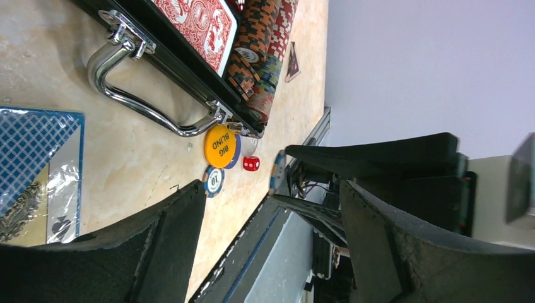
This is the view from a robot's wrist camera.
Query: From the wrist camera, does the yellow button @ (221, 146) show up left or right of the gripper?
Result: Left
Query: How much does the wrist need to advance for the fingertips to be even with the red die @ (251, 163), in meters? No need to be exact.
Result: Approx. 0.14m
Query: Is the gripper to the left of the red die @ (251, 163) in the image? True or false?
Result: False
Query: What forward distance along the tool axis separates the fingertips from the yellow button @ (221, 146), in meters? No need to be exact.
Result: Approx. 0.12m
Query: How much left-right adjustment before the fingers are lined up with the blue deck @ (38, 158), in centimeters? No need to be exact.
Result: Left by 11cm
